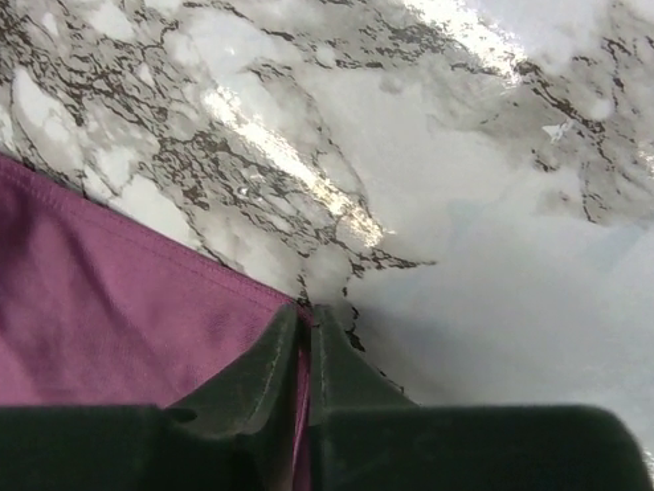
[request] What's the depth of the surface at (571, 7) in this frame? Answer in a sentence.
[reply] The depth is 109 mm.
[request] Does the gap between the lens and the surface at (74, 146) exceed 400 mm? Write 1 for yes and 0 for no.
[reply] 0
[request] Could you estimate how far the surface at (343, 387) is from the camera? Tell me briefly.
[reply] Somewhere near 88 mm.
